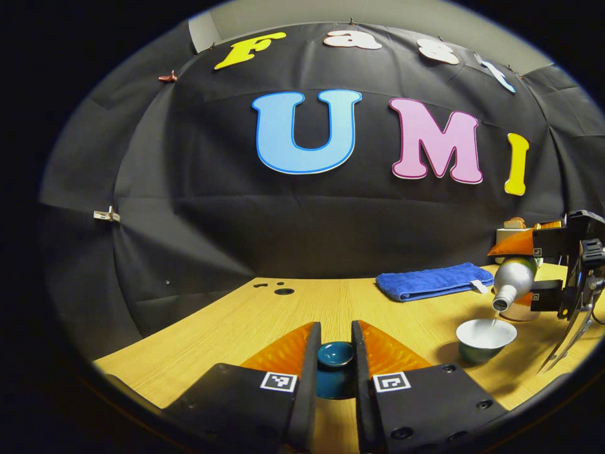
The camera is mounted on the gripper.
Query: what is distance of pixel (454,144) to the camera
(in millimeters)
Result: Around 485 mm.
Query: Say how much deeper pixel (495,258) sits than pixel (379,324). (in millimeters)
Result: Around 260 mm deeper.
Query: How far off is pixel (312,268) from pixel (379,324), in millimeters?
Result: They're about 360 mm apart.
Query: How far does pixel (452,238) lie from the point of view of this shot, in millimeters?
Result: Maybe 574 mm.
